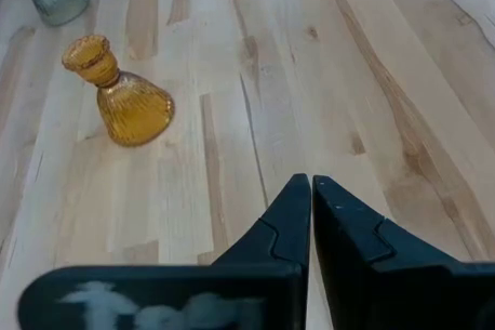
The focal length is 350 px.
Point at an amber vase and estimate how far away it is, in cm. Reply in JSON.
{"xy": [135, 104], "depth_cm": 31.3}
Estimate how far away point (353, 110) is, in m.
0.304
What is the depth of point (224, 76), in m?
0.357
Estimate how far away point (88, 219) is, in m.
0.295
